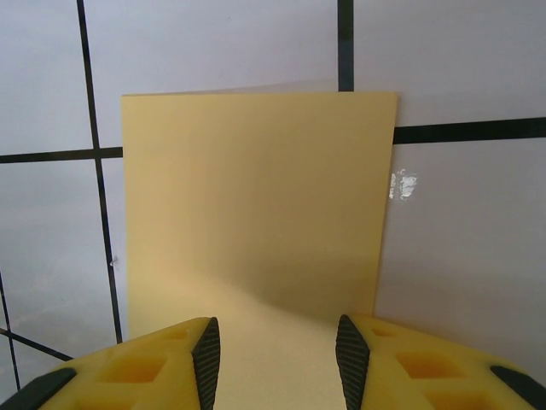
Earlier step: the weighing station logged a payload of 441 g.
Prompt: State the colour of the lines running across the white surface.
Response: The lines are black.

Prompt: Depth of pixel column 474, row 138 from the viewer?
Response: Approx. 72 millimeters.

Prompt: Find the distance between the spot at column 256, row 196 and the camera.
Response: Approx. 100 millimeters.

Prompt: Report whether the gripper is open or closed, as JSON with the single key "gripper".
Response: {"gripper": "open"}

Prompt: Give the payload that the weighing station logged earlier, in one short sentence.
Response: The weighing station logged a payload of 441 g.

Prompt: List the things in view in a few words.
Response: Yellow square panel, white surface with black lines, gripper fingers

